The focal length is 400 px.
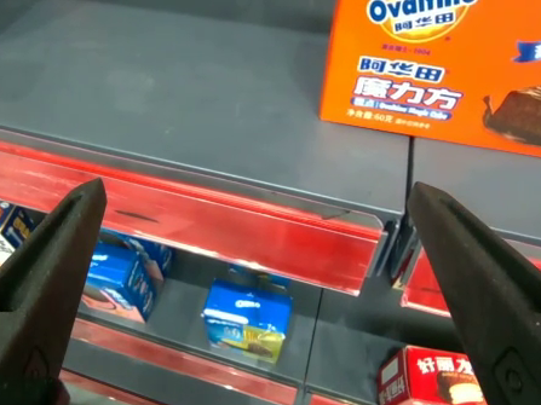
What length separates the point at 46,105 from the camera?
0.234 metres

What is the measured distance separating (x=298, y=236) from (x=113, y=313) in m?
0.447

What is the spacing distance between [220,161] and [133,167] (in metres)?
0.048

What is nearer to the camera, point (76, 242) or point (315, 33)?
point (76, 242)

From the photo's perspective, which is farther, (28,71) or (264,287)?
(264,287)

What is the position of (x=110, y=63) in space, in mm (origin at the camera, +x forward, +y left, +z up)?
(258, 109, 95)

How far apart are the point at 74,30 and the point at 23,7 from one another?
0.060 metres

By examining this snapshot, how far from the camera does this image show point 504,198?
206mm

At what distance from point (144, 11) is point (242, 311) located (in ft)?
1.071

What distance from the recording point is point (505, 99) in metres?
0.198

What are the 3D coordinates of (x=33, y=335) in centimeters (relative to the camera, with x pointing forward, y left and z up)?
(7.1, 4.5, -2.6)

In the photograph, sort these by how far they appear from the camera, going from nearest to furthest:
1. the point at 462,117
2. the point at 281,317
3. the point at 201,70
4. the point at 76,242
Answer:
the point at 76,242, the point at 462,117, the point at 201,70, the point at 281,317

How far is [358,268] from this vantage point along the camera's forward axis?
0.688 feet

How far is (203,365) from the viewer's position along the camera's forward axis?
1.847 feet

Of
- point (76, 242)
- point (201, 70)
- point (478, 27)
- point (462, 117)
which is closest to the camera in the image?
point (76, 242)

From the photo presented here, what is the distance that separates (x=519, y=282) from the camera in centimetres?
9.1

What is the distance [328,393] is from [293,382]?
4.8 cm

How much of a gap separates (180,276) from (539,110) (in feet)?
1.708

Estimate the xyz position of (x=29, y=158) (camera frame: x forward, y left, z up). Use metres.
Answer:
(0.216, 0.140, 0.025)

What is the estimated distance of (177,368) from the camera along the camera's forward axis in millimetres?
591

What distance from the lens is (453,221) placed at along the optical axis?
0.107 meters

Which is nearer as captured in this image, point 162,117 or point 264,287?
point 162,117

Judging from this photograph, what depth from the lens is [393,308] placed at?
1.982 feet
